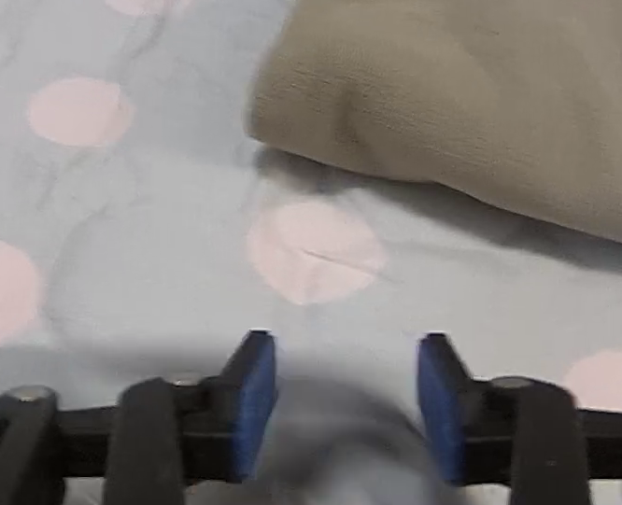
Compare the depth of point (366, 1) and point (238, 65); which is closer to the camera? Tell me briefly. Point (366, 1) is nearer.
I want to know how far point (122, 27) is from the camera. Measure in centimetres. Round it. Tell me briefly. I'd say 49 cm.
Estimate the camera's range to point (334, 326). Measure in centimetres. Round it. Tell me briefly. Somewhere near 35 cm.
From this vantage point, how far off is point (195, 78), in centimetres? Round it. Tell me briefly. The camera is 46 cm from point (195, 78).
